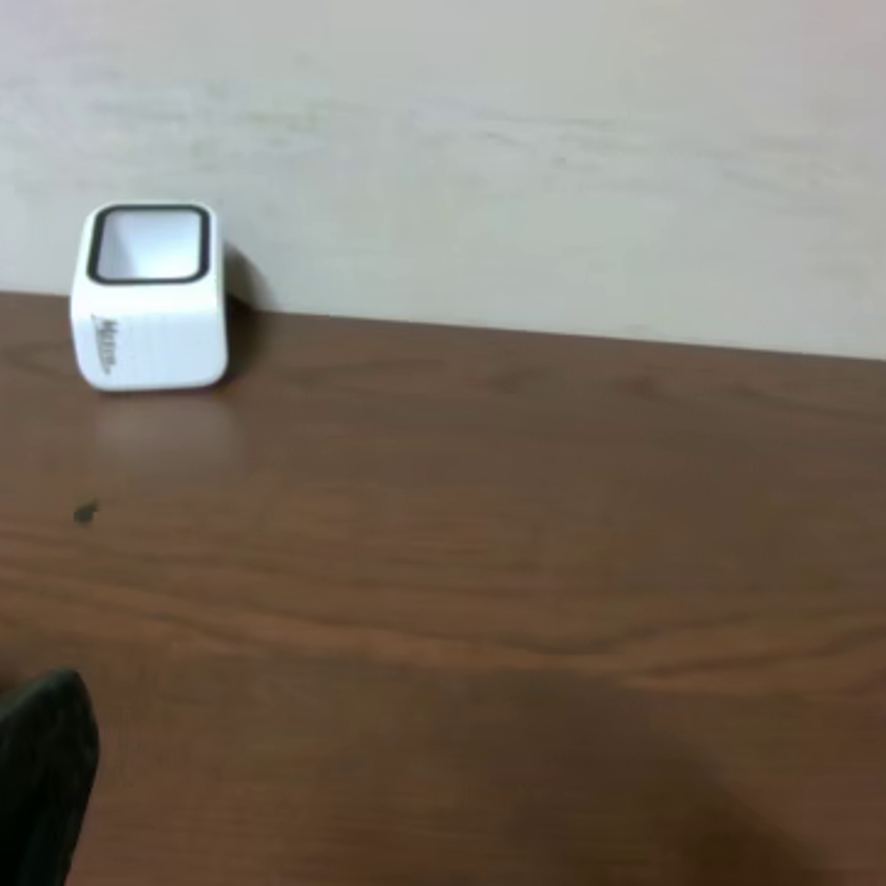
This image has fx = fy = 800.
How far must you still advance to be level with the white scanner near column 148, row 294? 38.5 cm.
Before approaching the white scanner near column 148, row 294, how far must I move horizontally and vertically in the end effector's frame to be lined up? 19.6 cm left and 4.4 cm down.
